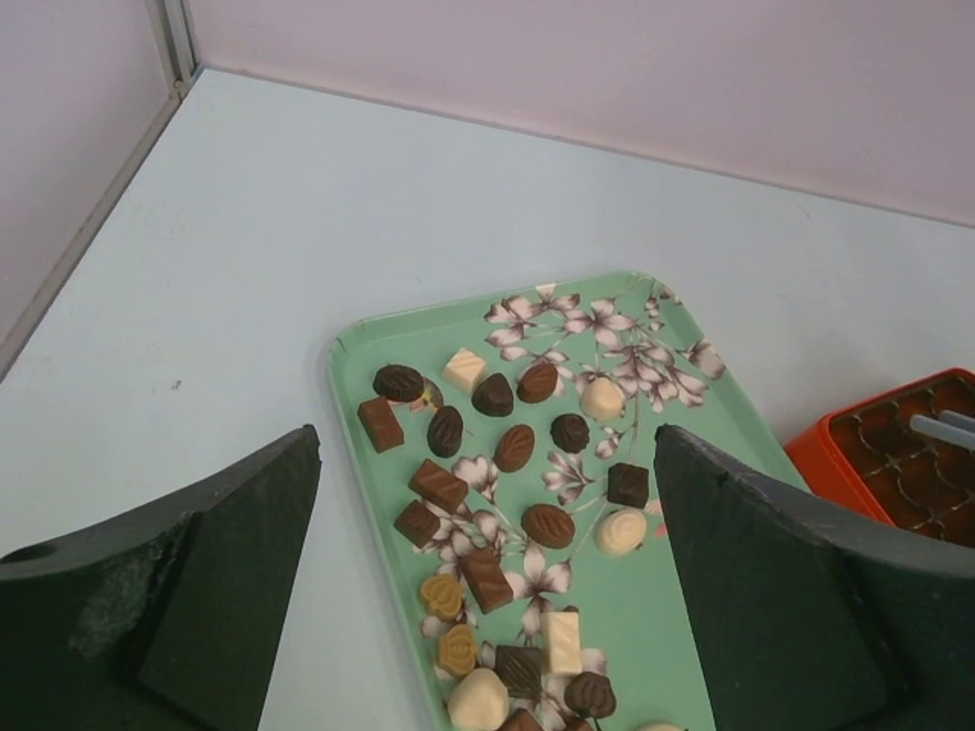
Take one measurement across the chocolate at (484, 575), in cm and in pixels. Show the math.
True size: about 3.6 cm
Endpoints: (472, 551), (500, 607)
Size in pixels = sqrt((500 - 472)^2 + (607 - 551)^2) = 63 px
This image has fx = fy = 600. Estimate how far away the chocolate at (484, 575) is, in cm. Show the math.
Depth = focal length * true size / size in pixels = 600 * 3.6 / 63 = 34.3 cm
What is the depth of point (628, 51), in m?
0.599
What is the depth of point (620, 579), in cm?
38.4
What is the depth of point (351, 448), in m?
0.389
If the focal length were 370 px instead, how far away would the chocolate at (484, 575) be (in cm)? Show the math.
Depth = focal length * true size / size in pixels = 370 * 3.6 / 63 = 21.1 cm
